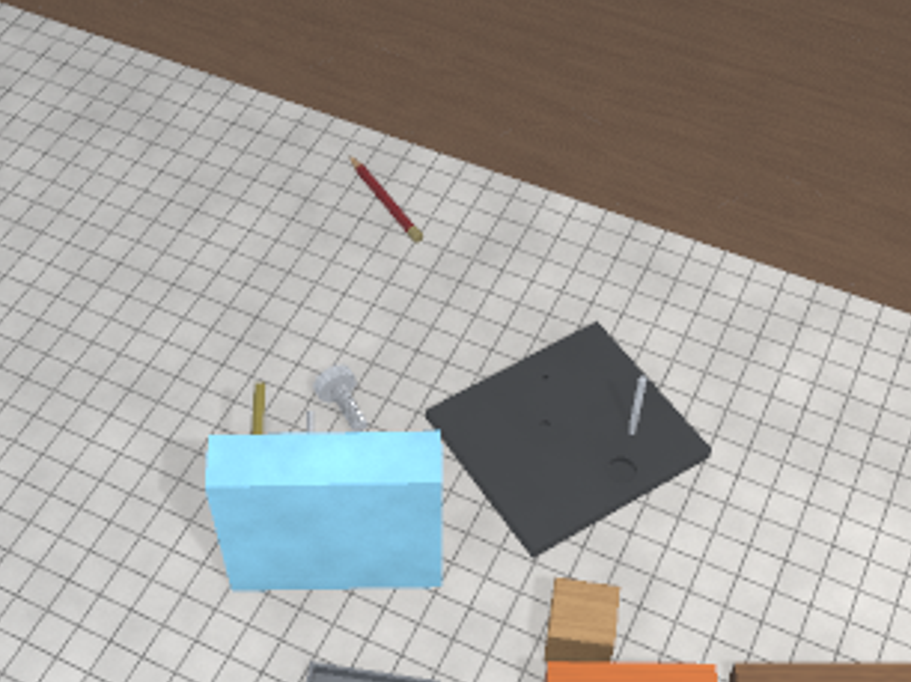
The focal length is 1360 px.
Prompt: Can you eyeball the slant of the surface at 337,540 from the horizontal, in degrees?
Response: approx. 90°

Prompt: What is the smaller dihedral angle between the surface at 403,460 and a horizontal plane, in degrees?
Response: approx. 0°

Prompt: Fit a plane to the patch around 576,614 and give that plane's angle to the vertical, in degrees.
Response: approx. 90°

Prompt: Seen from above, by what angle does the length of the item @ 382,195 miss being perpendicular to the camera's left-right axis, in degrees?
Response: approx. 34°

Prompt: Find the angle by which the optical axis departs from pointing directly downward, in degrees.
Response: approx. 38°

